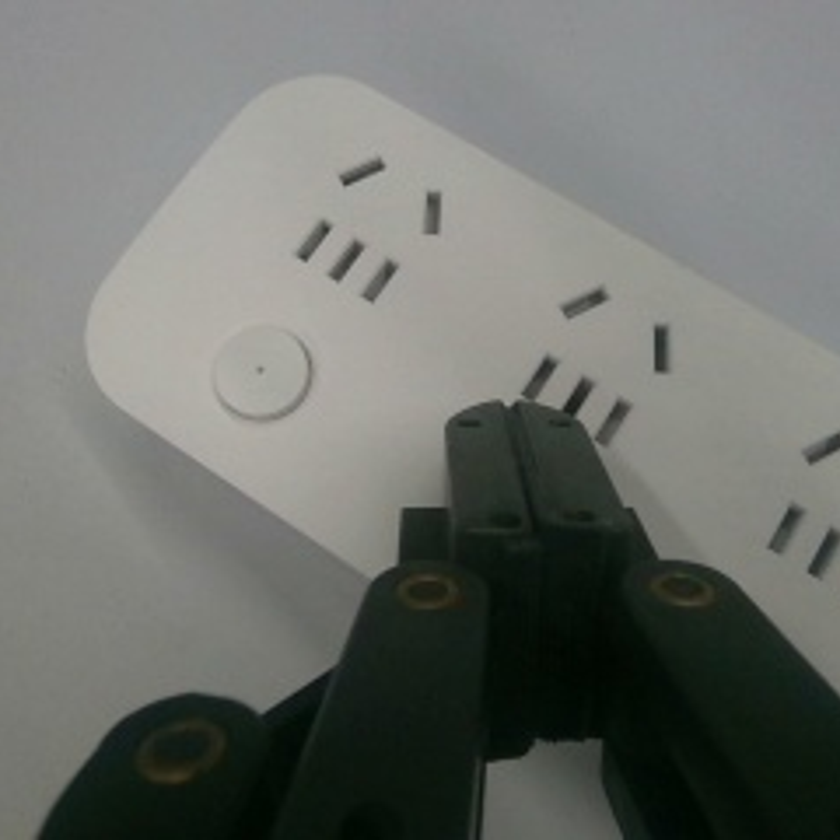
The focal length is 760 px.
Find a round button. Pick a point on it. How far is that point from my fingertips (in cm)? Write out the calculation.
Where the fingertips would meet: at (482, 464), depth ≈ 11.2 cm
Round button: at (260, 369), depth ≈ 11.6 cm
Forward = object depth - fingertip depth = 11.6 - 11.2 = 0.4 cm
Right of the fingertips ≈ -3.3 cm
Down from the fingertips ≈ -1.4 cm
Straight-line distance = √(forward² + right² + down²) = √(0.4² + (-3.3)² + (-1.4)²) = 3.6 cm
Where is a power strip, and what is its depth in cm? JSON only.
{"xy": [358, 288], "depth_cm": 12.0}
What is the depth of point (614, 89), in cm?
16.6
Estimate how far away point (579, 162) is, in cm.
16.2
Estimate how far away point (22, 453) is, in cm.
14.7
